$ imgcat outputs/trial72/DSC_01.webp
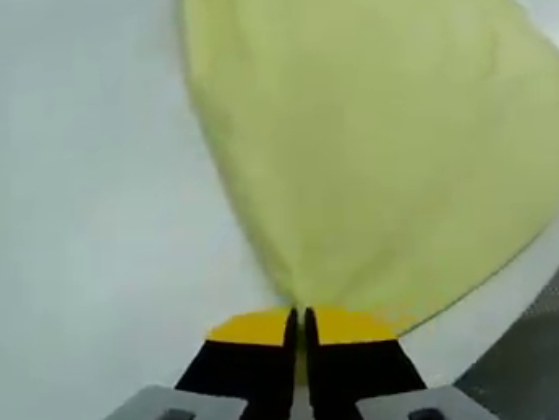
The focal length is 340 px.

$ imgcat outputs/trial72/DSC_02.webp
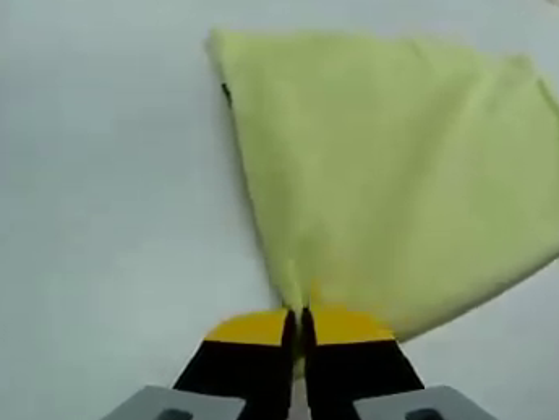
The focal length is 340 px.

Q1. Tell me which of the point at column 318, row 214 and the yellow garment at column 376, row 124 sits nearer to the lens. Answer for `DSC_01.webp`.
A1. The point at column 318, row 214

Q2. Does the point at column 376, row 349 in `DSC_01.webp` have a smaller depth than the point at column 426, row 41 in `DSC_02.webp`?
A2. Yep

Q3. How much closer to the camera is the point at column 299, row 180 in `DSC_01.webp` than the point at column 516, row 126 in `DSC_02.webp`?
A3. 2.9 inches

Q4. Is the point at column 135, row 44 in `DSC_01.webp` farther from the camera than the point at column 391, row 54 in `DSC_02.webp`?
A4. Nope

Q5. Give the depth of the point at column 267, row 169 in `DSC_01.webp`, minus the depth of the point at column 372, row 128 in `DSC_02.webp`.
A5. -1.5 inches

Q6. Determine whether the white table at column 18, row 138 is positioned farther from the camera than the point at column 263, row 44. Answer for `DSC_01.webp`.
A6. Nope

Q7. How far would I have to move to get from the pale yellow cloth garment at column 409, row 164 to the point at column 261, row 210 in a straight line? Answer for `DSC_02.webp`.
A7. 3.3 inches

